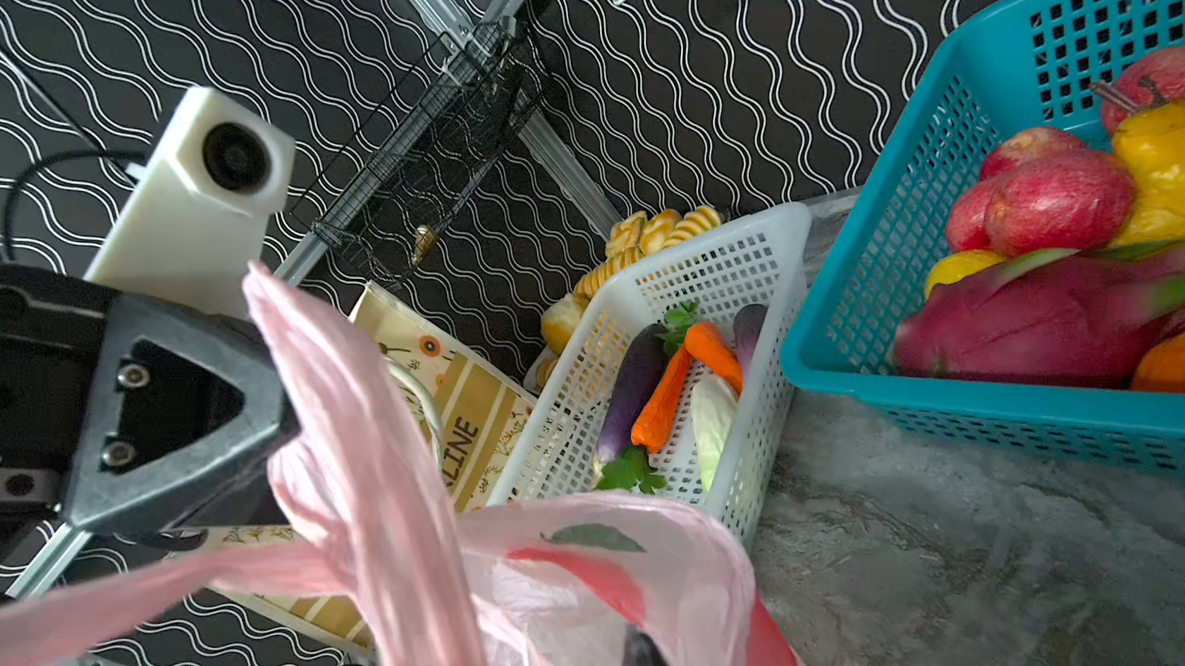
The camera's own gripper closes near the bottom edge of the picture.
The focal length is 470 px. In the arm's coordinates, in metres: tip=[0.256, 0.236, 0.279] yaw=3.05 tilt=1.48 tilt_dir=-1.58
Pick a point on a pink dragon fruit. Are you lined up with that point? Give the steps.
Pink dragon fruit: pixel (1061, 317)
Going straight down, the gripper lands at: (540, 660)
Offset right in the picture ≈ 0.188 m
Offset up in the picture ≈ 0.163 m
Picture right, in the arm's axes = (cos(yaw), sin(yaw)) = (cos(3.05), sin(3.05)) = (-0.996, 0.091)
Picture up, in the arm's axes = (-sin(yaw), cos(yaw)) = (-0.091, -0.996)
Move = offset right × picture right + offset up × picture up = 0.188 × (-0.996, 0.091) + 0.163 × (-0.091, -0.996) = (-0.202, -0.145) m
Goal = tip + move = (0.256, 0.236) + (-0.202, -0.145) = (0.054, 0.091) m
Length of the move = √((-0.202)² + (-0.145)²) = 0.249 m
Lined up (within 0.02 m)? 0.249 ≥ 0.02, so no
